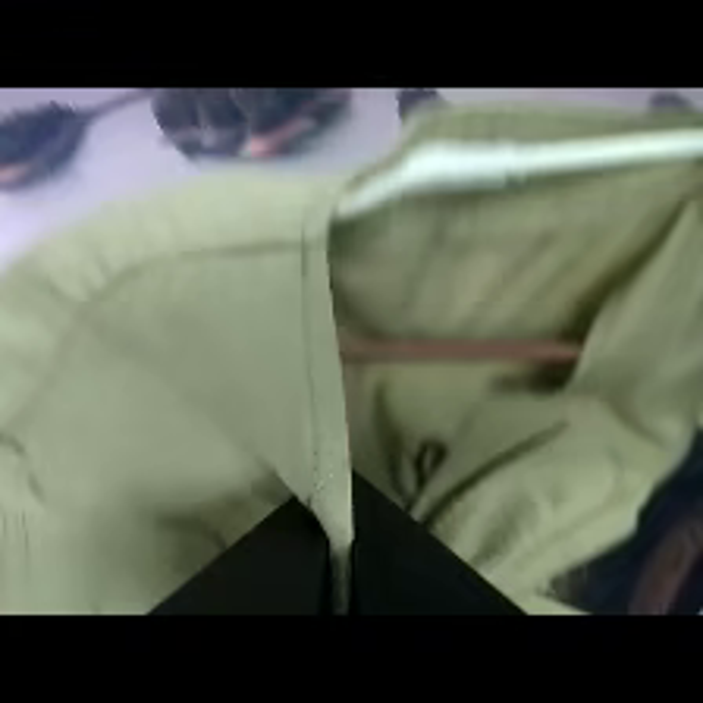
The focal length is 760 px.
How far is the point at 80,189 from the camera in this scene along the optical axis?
0.349 m

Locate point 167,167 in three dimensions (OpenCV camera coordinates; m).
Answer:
(-0.077, -0.095, 0.365)

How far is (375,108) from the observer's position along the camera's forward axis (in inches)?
16.11

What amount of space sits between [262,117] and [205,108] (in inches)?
1.14

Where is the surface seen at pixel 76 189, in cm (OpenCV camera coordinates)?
(-11.6, -8.1, 34.8)

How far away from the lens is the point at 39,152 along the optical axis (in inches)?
13.74

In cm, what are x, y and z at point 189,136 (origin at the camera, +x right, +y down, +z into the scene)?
(-6.8, -11.3, 37.4)

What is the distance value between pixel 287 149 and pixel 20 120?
0.127 meters

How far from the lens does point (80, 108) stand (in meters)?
0.361

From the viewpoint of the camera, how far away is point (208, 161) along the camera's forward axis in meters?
0.372

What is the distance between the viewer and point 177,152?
0.369 m

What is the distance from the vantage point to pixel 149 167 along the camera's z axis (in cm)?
36.2

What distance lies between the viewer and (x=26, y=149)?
34.8cm

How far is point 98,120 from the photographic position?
0.363 m
